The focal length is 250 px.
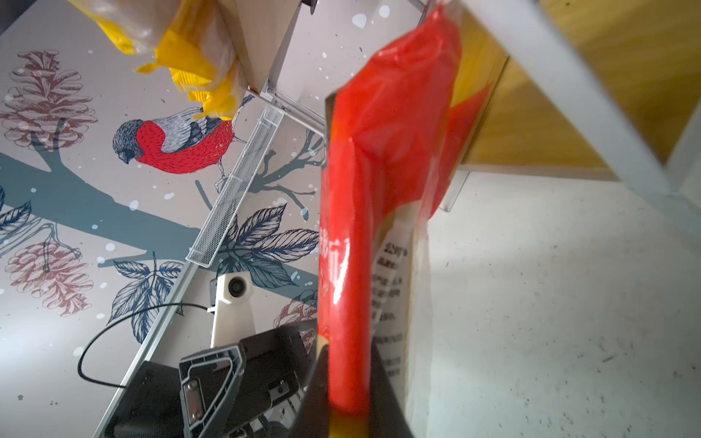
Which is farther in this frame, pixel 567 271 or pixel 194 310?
pixel 194 310

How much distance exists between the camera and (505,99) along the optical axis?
163 mm

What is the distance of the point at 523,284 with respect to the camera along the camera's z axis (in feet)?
0.864

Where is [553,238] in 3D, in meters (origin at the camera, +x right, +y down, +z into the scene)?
(0.211, 0.022, 0.254)

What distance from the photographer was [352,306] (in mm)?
60

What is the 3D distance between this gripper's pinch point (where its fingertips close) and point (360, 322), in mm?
42

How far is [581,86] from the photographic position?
0.065m

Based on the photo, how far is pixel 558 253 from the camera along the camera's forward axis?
0.802ft

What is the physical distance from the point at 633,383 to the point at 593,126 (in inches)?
8.27

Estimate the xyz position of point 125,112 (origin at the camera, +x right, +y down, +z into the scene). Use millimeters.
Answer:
(-593, -255, 649)

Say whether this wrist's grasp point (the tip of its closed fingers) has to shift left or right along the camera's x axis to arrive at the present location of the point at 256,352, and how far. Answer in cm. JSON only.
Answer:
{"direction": "left", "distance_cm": 9.8}

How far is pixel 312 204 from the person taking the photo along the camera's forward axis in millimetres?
827

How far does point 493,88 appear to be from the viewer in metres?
0.174

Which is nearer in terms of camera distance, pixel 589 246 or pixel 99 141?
pixel 589 246

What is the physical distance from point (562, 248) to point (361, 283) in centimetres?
27.8

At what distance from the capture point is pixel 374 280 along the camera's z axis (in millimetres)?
76

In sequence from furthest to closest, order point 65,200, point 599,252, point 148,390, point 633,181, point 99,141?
point 99,141
point 65,200
point 148,390
point 599,252
point 633,181

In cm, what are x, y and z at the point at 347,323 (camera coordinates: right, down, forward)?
(0.0, 2.5, 6.1)

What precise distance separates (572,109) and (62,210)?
2.864 ft

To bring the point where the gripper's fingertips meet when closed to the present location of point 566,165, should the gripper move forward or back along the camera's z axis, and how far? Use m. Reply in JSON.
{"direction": "forward", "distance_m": 0.017}

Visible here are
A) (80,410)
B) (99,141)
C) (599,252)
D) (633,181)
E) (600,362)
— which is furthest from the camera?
(99,141)

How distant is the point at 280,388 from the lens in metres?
0.260

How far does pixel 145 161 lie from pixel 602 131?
0.849m

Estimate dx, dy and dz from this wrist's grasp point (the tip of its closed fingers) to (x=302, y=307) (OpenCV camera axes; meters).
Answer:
(-0.142, 0.211, 0.654)

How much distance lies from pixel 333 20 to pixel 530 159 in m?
0.619

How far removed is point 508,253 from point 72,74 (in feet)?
3.320
